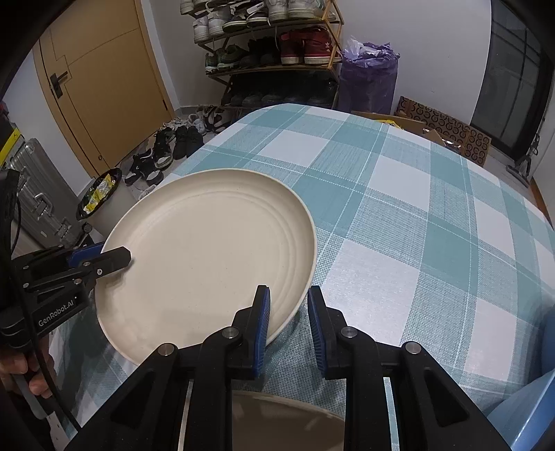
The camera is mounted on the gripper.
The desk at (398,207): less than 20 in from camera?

Yep

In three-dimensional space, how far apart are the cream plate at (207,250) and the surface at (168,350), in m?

0.120

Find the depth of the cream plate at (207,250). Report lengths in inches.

6.9

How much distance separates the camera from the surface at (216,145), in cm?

29.6

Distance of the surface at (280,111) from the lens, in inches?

13.6

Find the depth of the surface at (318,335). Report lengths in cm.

8.0

